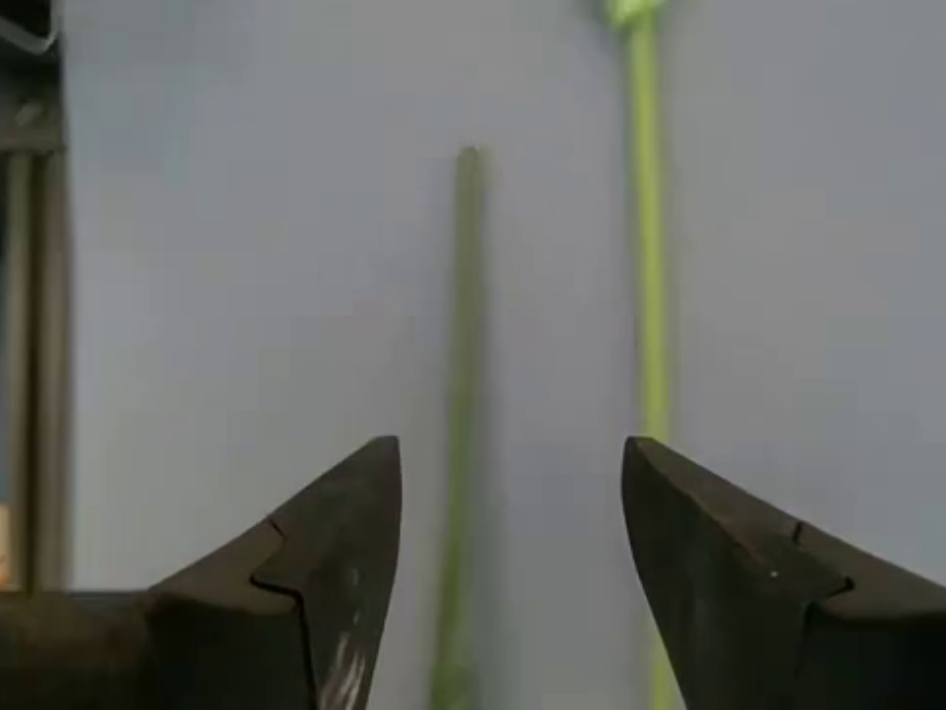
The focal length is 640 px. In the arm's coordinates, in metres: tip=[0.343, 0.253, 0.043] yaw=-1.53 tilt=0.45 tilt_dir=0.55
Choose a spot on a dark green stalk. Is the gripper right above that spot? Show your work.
Dark green stalk: at (464, 395)
Where the gripper would land: (538, 446)
Gap right in the picture ≈ -0.017 m
Gap up in the picture ≈ 0.012 m
Picture right, in the arm's axes = (cos(yaw), sin(yaw)) = (cos(-1.53), sin(-1.53)) = (0.041, -0.999)
Picture up, in the arm's axes = (-sin(yaw), cos(yaw)) = (0.999, 0.041)
Move = gap right × picture right + gap up × picture up = -0.017 × (0.041, -0.999) + 0.012 × (0.999, 0.041) = (0.011, 0.017) m
Goal = tip + move = (0.343, 0.253) + (0.011, 0.017) = (0.354, 0.270) m
Length of the move = √(0.011² + 0.017²) = 0.02025 m
Lined up (within 0.02 m)? 0.02025 ≥ 0.02, so no
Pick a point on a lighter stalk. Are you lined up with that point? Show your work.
Lighter stalk: at (649, 235)
Where the gripper would land: (538, 446)
Gap right in the picture ≈ 0.024 m
Gap up in the picture ≈ 0.046 m
Picture right, in the arm's axes = (cos(yaw), sin(yaw)) = (cos(-1.53), sin(-1.53)) = (0.041, -0.999)
Picture up, in the arm's axes = (-sin(yaw), cos(yaw)) = (0.999, 0.041)
Move = gap right × picture right + gap up × picture up = 0.024 × (0.041, -0.999) + 0.046 × (0.999, 0.041) = (0.047, -0.022) m
Goal = tip + move = (0.343, 0.253) + (0.047, -0.022) = (0.390, 0.231) m
Length of the move = √(0.047² + (-0.022)²) = 0.052 m
Lined up (within 0.02 m)? 0.052 ≥ 0.02, so no
